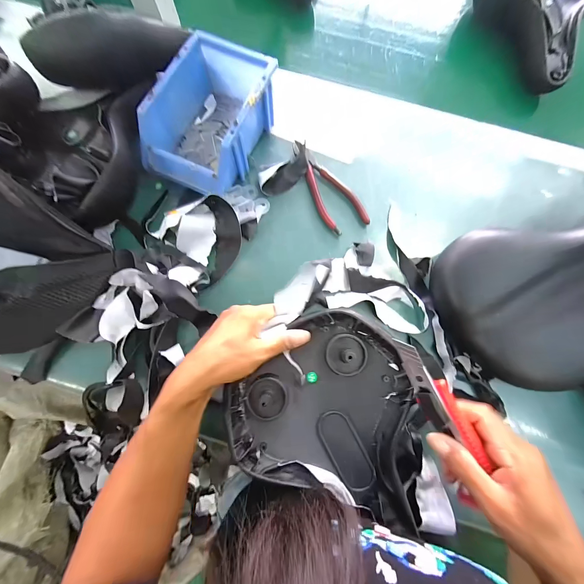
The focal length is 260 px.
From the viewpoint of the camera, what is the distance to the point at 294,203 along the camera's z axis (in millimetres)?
369

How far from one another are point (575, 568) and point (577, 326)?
0.661 feet

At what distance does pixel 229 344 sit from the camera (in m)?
0.239

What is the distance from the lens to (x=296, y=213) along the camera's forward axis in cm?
36.7

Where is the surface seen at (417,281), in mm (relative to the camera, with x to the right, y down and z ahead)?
(163, -14, 344)

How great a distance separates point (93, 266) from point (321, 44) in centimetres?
51.6

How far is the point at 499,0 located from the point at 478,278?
1.608 feet

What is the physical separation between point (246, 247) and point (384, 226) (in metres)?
0.190

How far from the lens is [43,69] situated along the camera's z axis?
12.25 inches

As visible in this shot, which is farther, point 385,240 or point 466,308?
point 385,240

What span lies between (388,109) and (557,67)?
25.4 centimetres

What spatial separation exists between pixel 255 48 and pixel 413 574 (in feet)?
3.624

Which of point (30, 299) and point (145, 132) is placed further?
point (145, 132)

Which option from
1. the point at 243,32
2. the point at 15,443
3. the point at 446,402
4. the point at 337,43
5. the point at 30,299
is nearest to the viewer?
the point at 446,402

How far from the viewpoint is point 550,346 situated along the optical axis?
27.4 centimetres

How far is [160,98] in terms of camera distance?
327 millimetres

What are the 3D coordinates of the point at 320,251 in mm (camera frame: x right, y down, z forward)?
(39, -54, 359)

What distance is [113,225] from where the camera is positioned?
355 mm

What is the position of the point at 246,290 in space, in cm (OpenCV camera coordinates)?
(-5.9, -0.2, 33.8)

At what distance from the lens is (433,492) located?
28.3 cm

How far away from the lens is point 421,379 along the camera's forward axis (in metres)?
0.220

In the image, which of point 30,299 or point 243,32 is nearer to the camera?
point 30,299

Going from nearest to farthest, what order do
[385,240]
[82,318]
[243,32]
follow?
[82,318]
[385,240]
[243,32]
